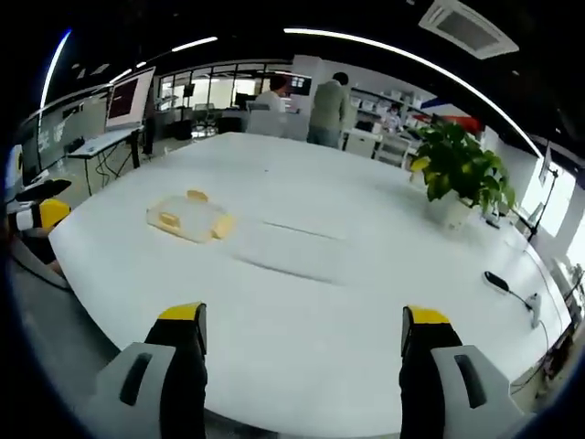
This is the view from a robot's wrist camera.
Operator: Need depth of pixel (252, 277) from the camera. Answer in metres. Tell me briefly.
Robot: Looking through the camera, pixel (252, 277) is about 0.262m away.
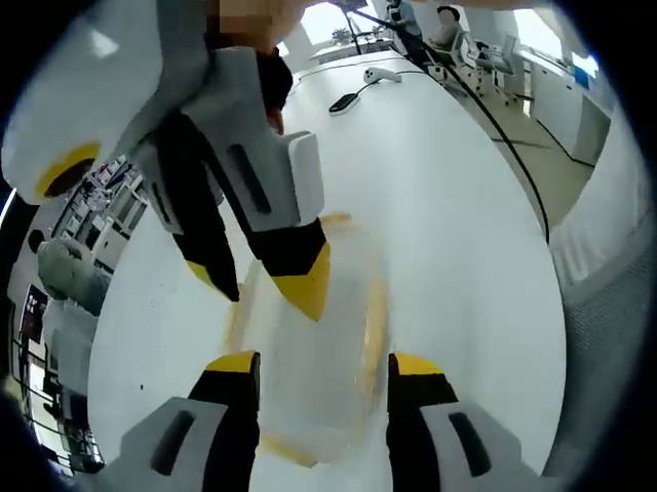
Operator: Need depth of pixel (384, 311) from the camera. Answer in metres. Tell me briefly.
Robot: Looking through the camera, pixel (384, 311) is about 0.188m away.
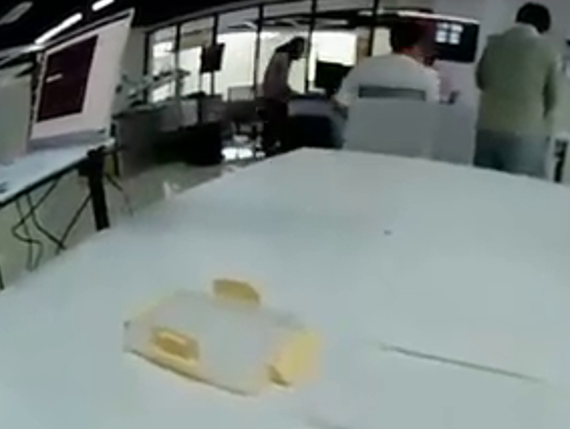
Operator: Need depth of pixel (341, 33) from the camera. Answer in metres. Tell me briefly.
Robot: Looking through the camera, pixel (341, 33) is about 5.593m away.
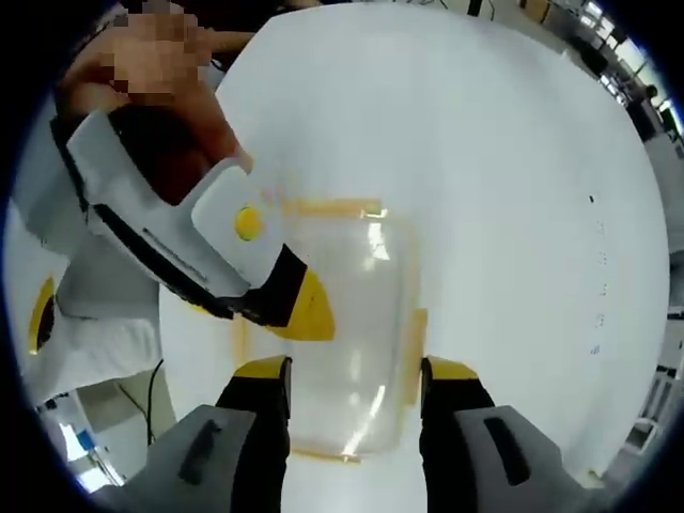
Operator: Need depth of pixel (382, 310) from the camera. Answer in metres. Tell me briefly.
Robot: Looking through the camera, pixel (382, 310) is about 0.191m away.
